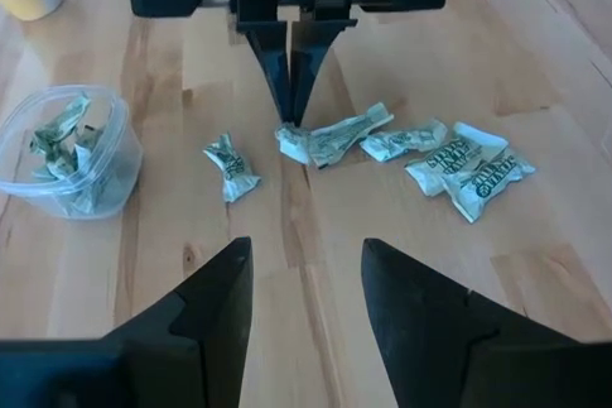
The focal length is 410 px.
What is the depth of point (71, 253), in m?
0.275
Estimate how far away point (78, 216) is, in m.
0.280
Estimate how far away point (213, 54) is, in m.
0.363
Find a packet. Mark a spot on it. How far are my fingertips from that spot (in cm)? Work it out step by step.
Where the fingertips would meet: pixel (309, 256), depth ~ 11.0 cm
Packet: pixel (473, 148), depth ~ 25.3 cm
Ahead = object depth - fingertip depth = 25.3 - 11.0 = 14.3 cm
Right of the fingertips ~ 11.6 cm
Down from the fingertips ~ -4.2 cm
Straight-line distance = sqrt(ahead**2 + right**2 + down**2) = sqrt(14.3**2 + 11.6**2 + (-4.2)**2) = 18.9 cm
